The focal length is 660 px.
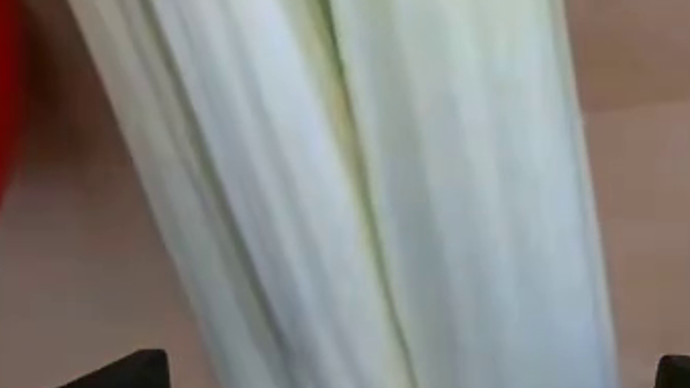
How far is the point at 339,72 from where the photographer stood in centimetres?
8.9

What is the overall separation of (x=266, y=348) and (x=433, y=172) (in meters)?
0.039

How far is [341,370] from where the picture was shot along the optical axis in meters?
0.098

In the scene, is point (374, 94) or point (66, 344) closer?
point (374, 94)

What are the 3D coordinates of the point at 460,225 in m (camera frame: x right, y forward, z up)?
(0.016, 0.091, -0.004)

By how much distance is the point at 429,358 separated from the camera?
0.320 ft

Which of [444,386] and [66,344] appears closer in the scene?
[444,386]

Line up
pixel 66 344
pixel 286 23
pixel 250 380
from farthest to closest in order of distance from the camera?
pixel 66 344 > pixel 250 380 > pixel 286 23

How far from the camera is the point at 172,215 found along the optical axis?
0.100 meters

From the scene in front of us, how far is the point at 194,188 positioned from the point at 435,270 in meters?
0.037

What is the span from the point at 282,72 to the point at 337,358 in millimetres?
42

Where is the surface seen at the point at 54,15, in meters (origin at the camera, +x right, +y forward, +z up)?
(-0.049, 0.115, 0.030)

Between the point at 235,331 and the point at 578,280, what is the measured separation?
53mm

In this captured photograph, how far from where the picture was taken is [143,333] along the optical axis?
0.144 meters

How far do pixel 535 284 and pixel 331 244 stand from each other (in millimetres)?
30

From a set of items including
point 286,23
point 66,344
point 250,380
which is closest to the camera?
point 286,23

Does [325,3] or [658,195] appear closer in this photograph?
[325,3]

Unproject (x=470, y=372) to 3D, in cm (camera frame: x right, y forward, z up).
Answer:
(1.9, 9.7, -2.7)

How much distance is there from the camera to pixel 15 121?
0.095m

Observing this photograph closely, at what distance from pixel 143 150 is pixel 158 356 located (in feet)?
0.103

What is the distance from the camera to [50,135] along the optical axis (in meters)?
0.125

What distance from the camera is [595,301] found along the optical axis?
95 mm

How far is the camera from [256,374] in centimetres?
10.5
